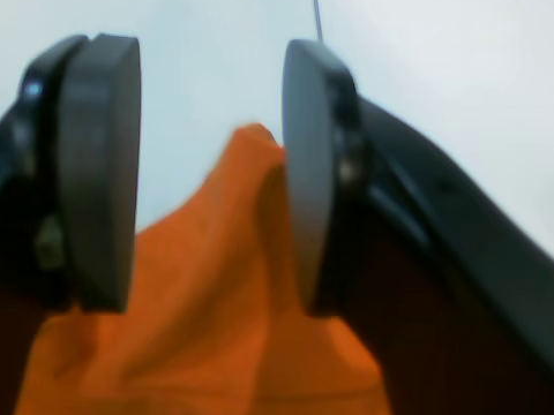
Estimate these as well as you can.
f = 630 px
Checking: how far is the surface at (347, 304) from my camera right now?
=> 99 mm, roughly.
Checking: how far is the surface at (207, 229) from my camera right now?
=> 222 mm, roughly.
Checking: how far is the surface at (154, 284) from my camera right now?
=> 230 mm, roughly.
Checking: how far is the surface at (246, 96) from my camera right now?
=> 225 mm, roughly.
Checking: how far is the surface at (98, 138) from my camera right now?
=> 87 mm, roughly.
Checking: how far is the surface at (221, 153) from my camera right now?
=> 225 mm, roughly.
